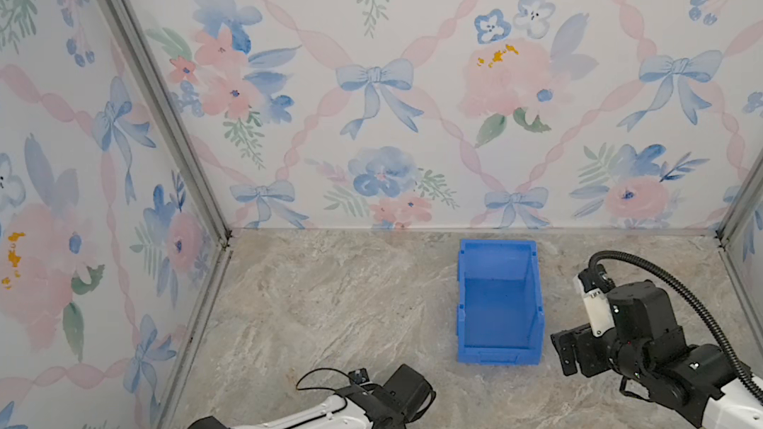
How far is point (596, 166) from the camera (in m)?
1.125
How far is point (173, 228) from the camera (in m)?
1.064
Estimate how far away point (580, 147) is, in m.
1.093
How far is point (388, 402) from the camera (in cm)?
72.4
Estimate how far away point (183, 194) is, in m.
1.106
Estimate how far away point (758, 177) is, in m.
1.105
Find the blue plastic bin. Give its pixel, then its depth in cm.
(490, 272), 110.9 cm
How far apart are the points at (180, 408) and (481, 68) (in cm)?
82.4
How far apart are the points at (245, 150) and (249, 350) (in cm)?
41.3
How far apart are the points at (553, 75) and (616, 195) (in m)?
0.337
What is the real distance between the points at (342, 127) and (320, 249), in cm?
28.5
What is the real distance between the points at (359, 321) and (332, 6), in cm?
57.1
